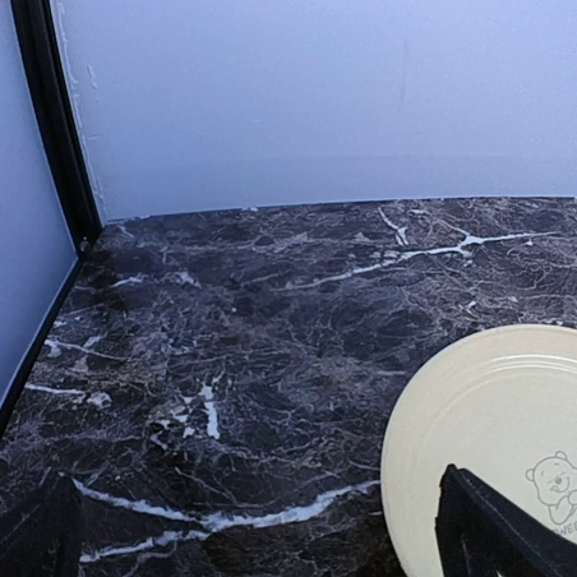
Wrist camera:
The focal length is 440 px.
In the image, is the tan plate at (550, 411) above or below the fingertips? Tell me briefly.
In the image, the tan plate at (550, 411) is above the fingertips.
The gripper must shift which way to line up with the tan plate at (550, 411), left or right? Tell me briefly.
Right.
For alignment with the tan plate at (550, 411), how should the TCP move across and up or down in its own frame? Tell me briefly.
Shift 16.7 cm to the right and 6.5 cm down.
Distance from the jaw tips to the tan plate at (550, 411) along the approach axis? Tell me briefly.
It's 8.8 cm.
